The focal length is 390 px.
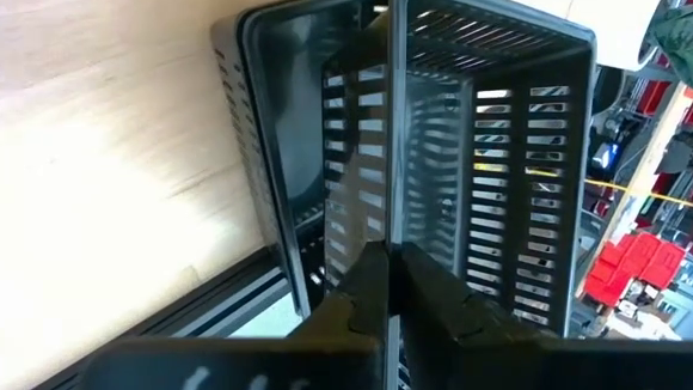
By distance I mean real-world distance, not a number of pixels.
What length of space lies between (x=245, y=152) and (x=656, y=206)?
3.605m

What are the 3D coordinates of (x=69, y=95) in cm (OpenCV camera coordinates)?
(-9.7, -3.5, 13.7)

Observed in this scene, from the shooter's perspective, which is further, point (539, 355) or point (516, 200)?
point (516, 200)

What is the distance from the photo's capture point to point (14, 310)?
0.153 meters

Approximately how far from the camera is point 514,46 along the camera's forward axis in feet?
0.485

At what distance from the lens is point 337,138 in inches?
5.46

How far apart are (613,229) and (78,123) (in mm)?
2712

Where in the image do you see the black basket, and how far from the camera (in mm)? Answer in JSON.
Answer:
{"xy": [385, 219], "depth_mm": 102}

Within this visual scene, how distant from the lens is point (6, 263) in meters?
0.145

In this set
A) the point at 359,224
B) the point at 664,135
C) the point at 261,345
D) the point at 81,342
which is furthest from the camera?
the point at 664,135

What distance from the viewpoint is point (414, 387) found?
8.3cm

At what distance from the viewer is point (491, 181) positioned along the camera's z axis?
18.7cm

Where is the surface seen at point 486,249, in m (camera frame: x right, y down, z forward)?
(0.069, 0.027, 0.191)

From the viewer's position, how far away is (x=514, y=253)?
0.599ft

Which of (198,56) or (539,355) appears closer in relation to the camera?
(539,355)

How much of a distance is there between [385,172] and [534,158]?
102 mm

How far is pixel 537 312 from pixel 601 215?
288.6cm

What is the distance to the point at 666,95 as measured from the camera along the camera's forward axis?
101.64 inches
